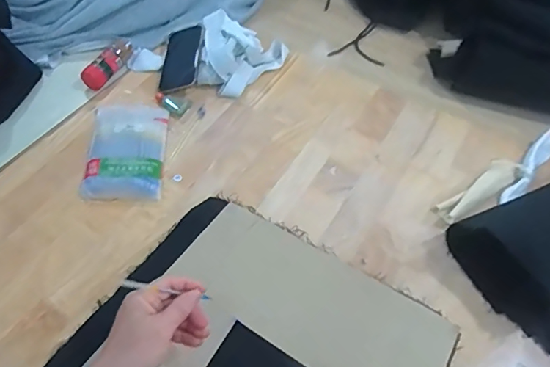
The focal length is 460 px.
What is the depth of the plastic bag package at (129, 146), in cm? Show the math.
Edge pixels: (123, 105), (123, 199)
True span across the line of sight ≈ 14.5 cm
Span in pixels = 199 - 105 = 94 px
Depth = focal length × true span / span in pixels = 460 × 14.5 / 94 = 71.0 cm
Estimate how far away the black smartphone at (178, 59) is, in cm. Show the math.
Edge pixels: (186, 28), (175, 91)
True span across the line of sight ≈ 11.3 cm
Span in pixels = √((186 - 175)² + (91 - 28)²) = 64 px
Depth = focal length × true span / span in pixels = 460 × 11.3 / 64 = 81.2 cm
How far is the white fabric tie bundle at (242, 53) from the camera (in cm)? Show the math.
Edge pixels: (202, 21), (282, 65)
True span across the line of sight ≈ 16.1 cm
Span in pixels = √((282 - 202)² + (65 - 21)²) = 91 px
Depth = focal length × true span / span in pixels = 460 × 16.1 / 91 = 81.4 cm
